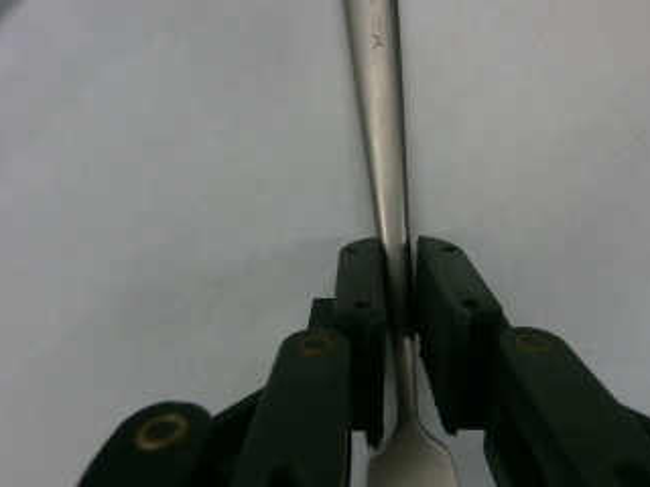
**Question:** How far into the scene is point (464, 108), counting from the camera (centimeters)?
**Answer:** 10.6 cm.

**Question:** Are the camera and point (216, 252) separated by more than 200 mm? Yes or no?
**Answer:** No.

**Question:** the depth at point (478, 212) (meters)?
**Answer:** 0.107 m.

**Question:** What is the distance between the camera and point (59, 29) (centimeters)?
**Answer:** 11.0 cm.

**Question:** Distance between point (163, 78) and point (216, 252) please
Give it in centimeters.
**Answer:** 4.4 cm.

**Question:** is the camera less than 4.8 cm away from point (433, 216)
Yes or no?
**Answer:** No.

